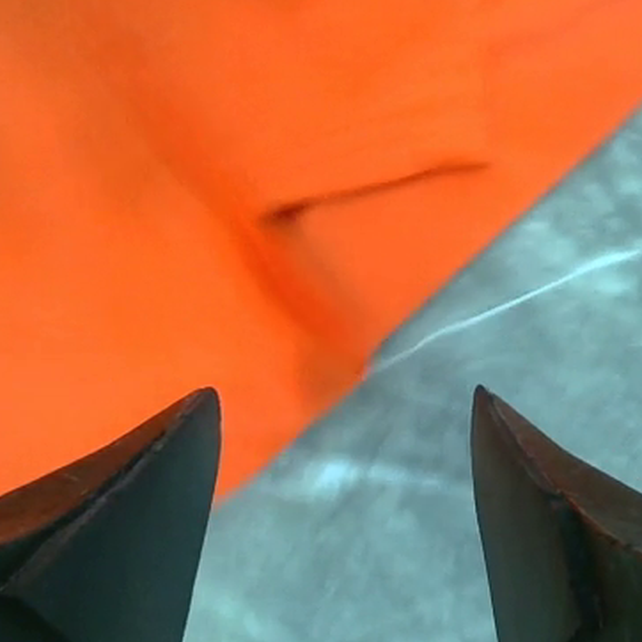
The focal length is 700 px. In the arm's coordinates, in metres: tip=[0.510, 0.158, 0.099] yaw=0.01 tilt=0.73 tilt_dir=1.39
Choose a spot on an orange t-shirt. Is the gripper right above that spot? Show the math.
Orange t-shirt: pixel (142, 165)
Where the gripper would land: (312, 340)
Offset right in the image ≈ -0.050 m
Offset up in the image ≈ 0.055 m
Image right, in the arm's axes = (cos(yaw), sin(yaw)) = (cos(0.01), sin(0.01)) = (1.000, 0.010)
Image up, in the arm's axes = (-sin(yaw), cos(yaw)) = (-0.010, 1.000)
Move = offset right * image right + offset up * image up = -0.050 * (1.000, 0.010) + 0.055 * (-0.010, 1.000) = (-0.051, 0.054) m
Goal = tip + move = (0.510, 0.158) + (-0.051, 0.054) = (0.459, 0.212) m
Length of the move = sqrt((-0.051)^2 + 0.054^2) = 0.074 m
Lined up (within 0.02 m)? 0.074 >= 0.02, so no
